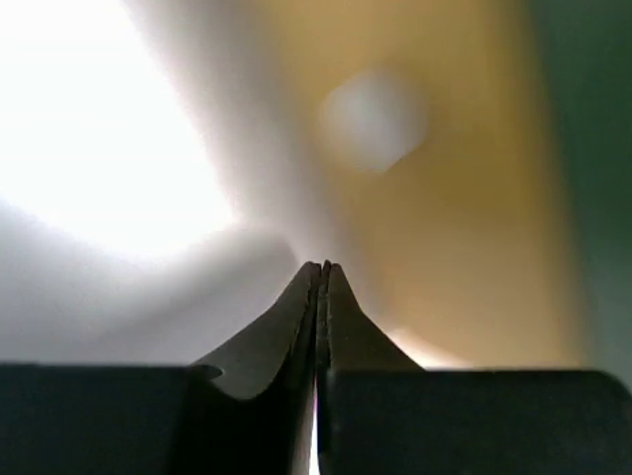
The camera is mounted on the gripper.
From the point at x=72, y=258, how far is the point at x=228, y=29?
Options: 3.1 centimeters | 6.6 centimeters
6.6 centimeters
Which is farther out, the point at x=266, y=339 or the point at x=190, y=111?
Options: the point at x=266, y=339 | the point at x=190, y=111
the point at x=190, y=111
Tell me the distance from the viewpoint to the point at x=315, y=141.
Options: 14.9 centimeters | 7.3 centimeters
14.9 centimeters
